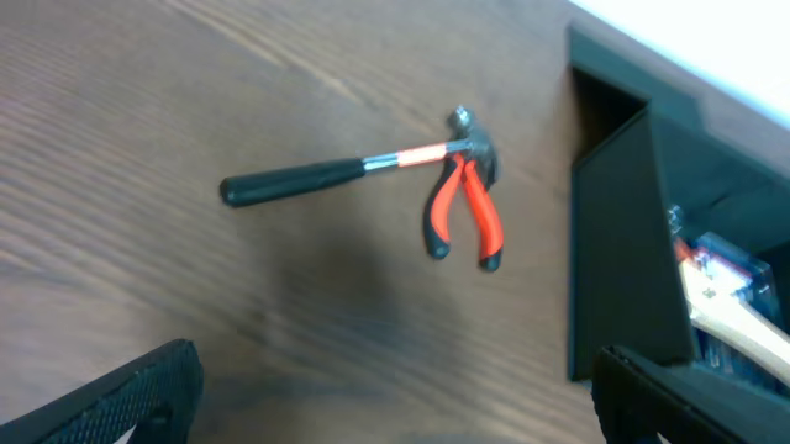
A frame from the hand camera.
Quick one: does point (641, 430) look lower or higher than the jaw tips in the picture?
lower

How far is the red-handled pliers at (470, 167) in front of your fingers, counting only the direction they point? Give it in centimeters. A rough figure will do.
20cm

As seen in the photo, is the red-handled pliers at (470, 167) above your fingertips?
yes

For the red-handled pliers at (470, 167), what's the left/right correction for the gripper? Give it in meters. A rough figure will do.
0.05m to the right

